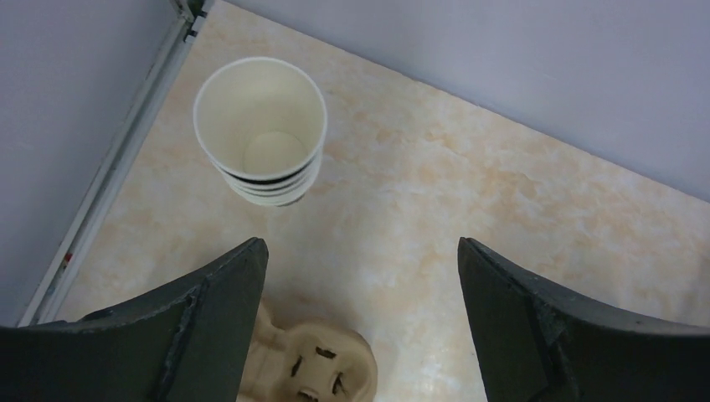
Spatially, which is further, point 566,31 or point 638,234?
point 638,234

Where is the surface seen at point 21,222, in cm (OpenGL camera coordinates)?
(-35.5, -2.2, -37.4)

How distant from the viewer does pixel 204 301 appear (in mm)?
91

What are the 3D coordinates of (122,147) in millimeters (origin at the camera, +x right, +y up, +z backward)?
(-309, 69, -464)

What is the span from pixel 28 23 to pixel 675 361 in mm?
444

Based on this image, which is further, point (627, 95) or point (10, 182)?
point (627, 95)

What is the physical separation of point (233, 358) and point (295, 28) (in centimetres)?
45.3

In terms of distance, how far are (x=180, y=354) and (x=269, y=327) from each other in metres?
0.274

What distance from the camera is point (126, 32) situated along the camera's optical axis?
413 mm

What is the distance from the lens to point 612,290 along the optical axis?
1.532 feet

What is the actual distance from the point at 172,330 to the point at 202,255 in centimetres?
36.3

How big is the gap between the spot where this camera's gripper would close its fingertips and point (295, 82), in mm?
167

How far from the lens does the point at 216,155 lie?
26.3 cm

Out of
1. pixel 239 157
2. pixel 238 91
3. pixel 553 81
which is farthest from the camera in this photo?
pixel 553 81

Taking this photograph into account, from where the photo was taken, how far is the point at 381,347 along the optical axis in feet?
1.378

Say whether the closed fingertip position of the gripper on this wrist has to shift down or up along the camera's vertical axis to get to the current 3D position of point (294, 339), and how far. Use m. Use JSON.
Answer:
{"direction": "down", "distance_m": 0.111}

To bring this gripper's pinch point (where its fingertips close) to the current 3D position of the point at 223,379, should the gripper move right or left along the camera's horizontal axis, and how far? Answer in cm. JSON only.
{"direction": "left", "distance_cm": 4.0}

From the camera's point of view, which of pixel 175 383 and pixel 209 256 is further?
pixel 209 256

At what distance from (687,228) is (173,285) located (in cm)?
64.1

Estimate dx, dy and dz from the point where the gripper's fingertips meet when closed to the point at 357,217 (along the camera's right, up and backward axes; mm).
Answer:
(-4, 0, -290)

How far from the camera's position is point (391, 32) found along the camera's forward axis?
0.419m

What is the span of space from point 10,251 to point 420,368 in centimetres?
46.2

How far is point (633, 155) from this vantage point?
472 millimetres

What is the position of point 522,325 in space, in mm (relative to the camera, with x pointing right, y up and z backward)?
(39, -30, -88)

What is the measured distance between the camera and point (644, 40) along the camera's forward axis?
1.024 feet

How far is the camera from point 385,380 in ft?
1.362

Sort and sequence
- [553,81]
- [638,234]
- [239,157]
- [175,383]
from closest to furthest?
1. [175,383]
2. [239,157]
3. [553,81]
4. [638,234]
